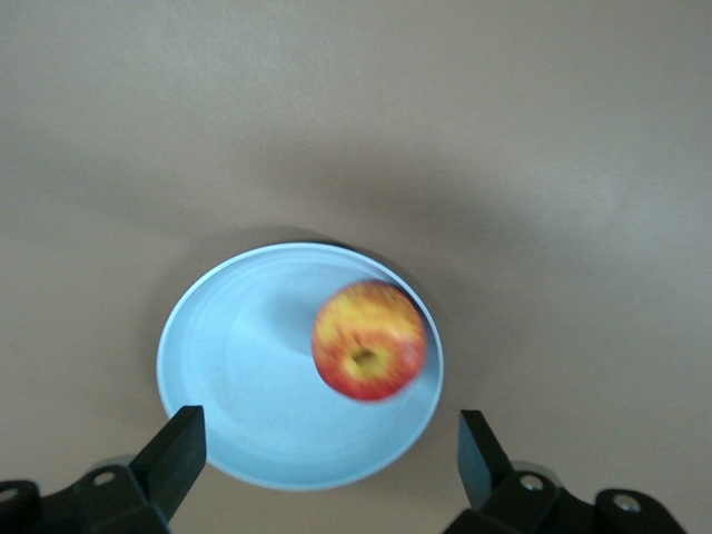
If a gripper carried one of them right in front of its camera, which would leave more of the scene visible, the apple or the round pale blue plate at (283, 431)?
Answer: the apple
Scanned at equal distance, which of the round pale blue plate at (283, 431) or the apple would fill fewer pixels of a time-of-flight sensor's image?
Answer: the apple
